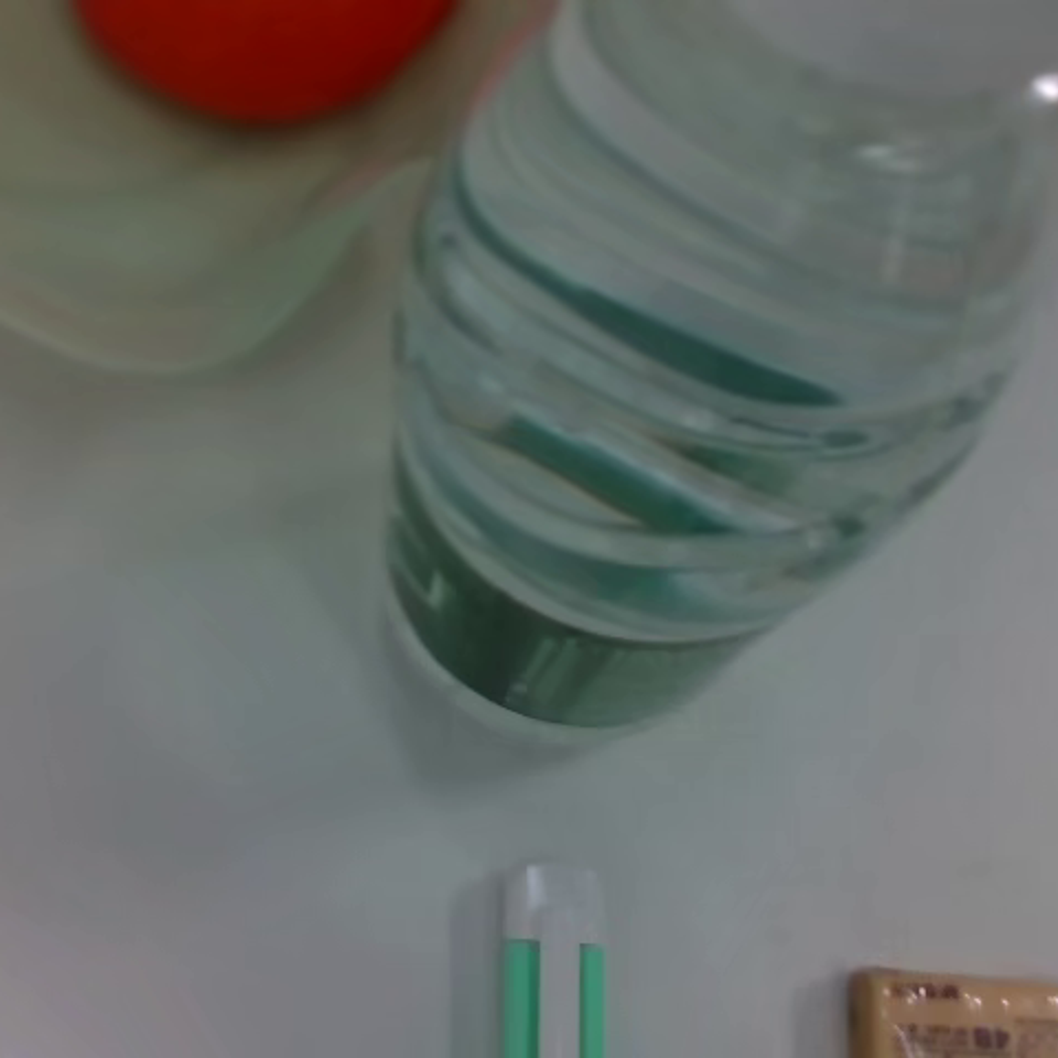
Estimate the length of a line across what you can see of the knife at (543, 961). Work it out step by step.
Physical size: about 1.6 cm
Edge pixels: (503, 961), (602, 961)
Size in pixels = 602 - 503 = 99 px
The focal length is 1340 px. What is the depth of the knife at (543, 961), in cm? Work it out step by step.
Depth = focal length * physical size / size in pixels = 1340 * 1.6 / 99 = 21.7 cm
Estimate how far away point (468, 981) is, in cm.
21.8
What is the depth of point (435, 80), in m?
0.260
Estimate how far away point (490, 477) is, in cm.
13.4
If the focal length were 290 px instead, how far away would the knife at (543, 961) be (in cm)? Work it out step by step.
Depth = focal length * physical size / size in pixels = 290 * 1.6 / 99 = 4.7 cm
